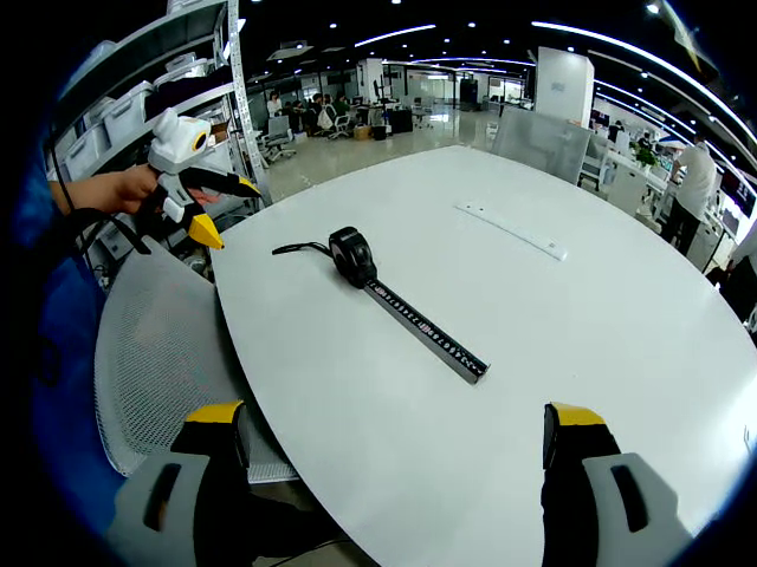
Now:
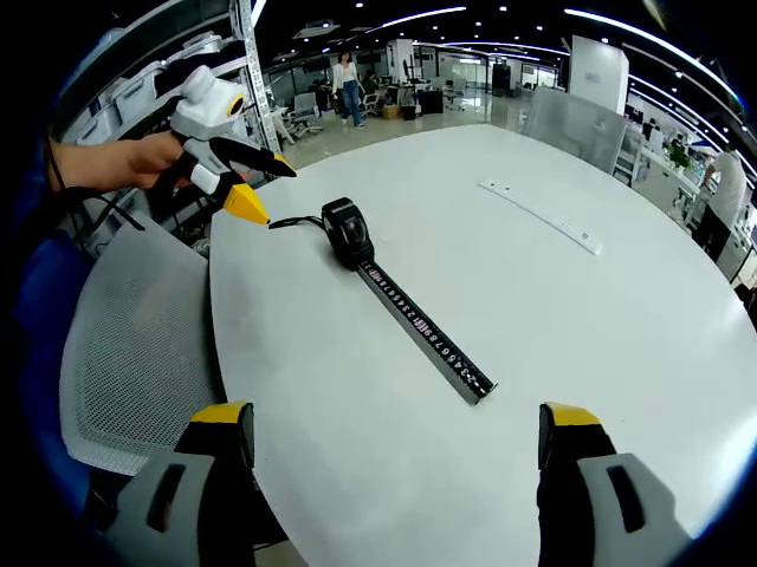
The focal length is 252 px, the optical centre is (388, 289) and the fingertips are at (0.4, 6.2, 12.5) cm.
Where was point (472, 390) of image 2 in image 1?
[472, 372]
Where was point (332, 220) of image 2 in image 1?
[342, 246]
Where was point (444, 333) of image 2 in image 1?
[443, 331]
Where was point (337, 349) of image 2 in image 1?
[357, 353]
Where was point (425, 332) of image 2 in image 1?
[428, 333]
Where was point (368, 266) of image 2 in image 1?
[373, 284]
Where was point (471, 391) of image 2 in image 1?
[471, 373]
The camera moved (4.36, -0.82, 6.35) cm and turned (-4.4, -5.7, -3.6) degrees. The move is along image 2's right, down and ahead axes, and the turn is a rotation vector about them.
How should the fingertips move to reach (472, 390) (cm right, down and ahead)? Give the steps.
Same point in image 1: (472, 372)
Lens distortion: small
Without the rotation = (472, 372) rotated by (4.4, 5.7, 3.6) degrees = (494, 360)
Shift in y = 360 - 390 = -30 px
Pixels from centre = 360 - 289 = 71 px
Depth = (focal length * move down - pixels from centre * move ahead) / shift = (252 * (-0.82) - 71 * 6.35) / (-30) = (-206.64 - 450.85) / (-30) = -657.49 / (-30) = 21.9 cm
Right of the camera ~ 8.1 cm
Down from the camera ~ 9.7 cm
From the fingertips = (right, down, depth) - fingertips = (8.1, 9.7, 21.9) - (0.4, 6.2, 12.5) = (7.7, 3.5, 9.4) cm
Between the fingers? no
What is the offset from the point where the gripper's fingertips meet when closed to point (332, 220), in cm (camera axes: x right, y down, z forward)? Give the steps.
Same point in image 1: (342, 246)
Lens distortion: small
Without the rotation = (342, 246) rotated by (4.4, 5.7, 3.6) degrees = (370, 224)
Shift in x = 370 - 332 = 38 px
Pixels from centre = 370 - 388 = -18 px
Depth = (focal length * move right - pixels from centre * move ahead) / shift = (252 * 4.36 - (-18) * 6.35) / 38 = (1098.72 - (-114.3)) / 38 = 1213.02 / 38 = 31.9 cm
Right of the camera ~ -7.4 cm
Down from the camera ~ -9.2 cm
From the fingertips = (right, down, depth) - fingertips = (-7.4, -9.2, 31.9) - (0.4, 6.2, 12.5) = (-7.8, -15.4, 19.4) cm
Between the fingers? no
